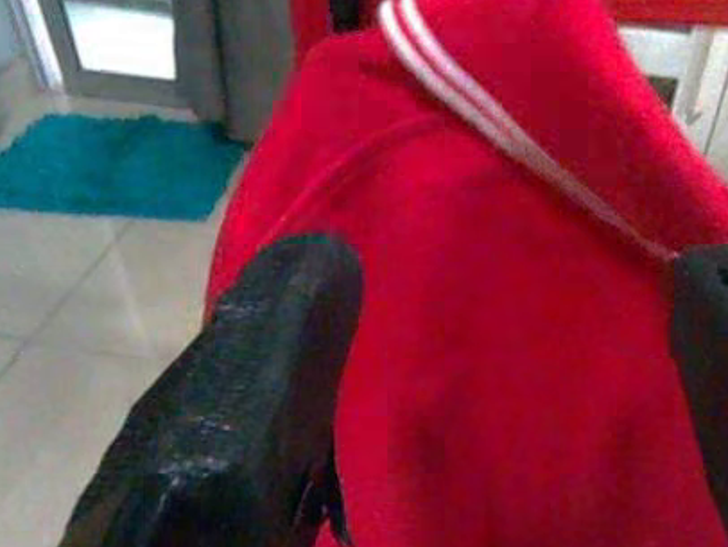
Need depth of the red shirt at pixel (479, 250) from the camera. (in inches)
6.1

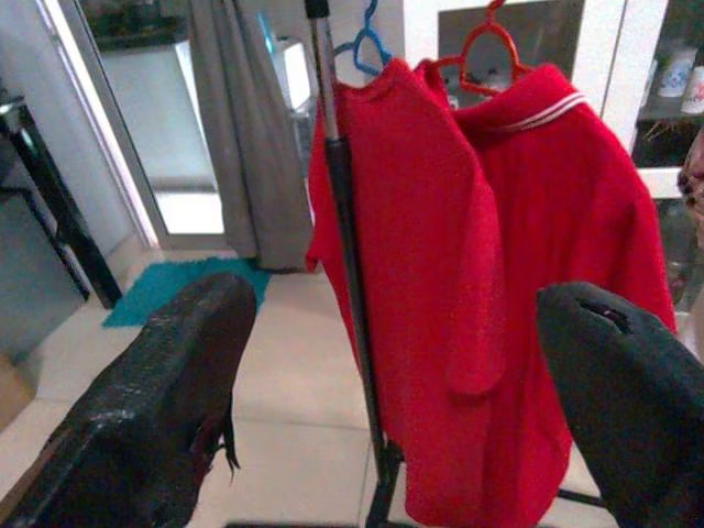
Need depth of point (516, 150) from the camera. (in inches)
13.1

